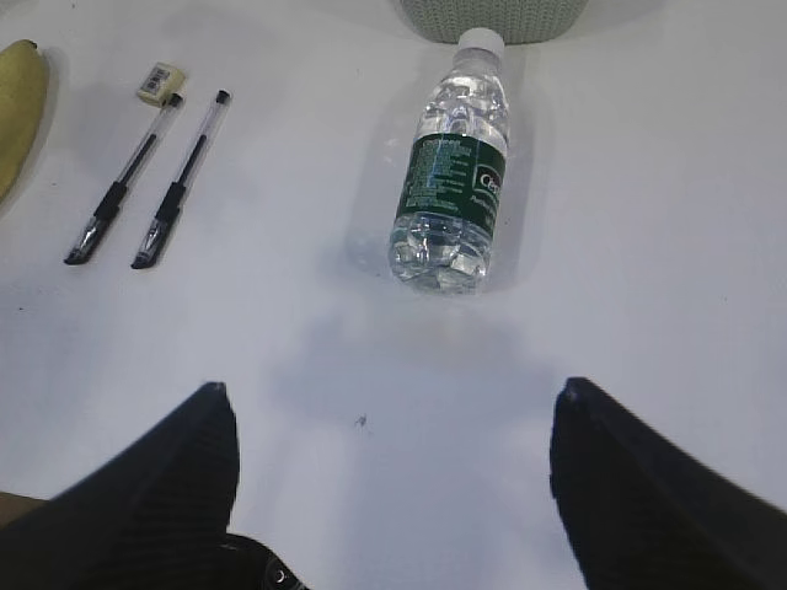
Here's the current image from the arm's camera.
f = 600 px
<question>The bottle at pixel 453,186: how far in front of the fingers, along the direction the hand points?</question>
<answer>234 mm</answer>
<question>With respect to the gripper, is the bottle at pixel 453,186 located on the left or on the right?</question>
<answer>right</answer>
